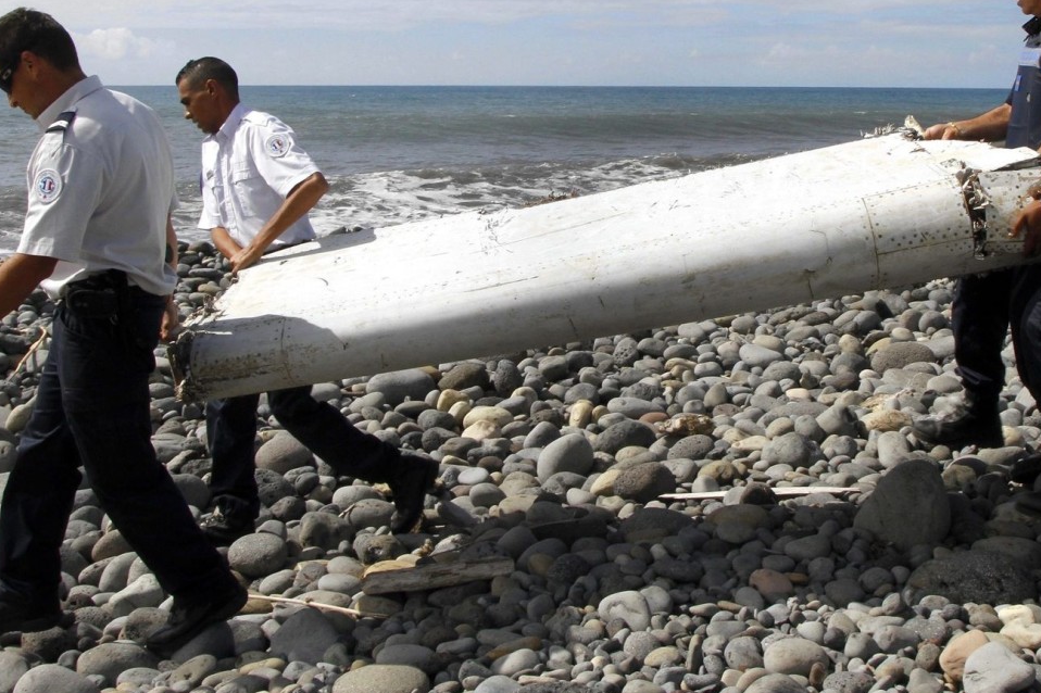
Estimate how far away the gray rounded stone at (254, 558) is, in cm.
443.4
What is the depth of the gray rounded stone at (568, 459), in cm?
527.3
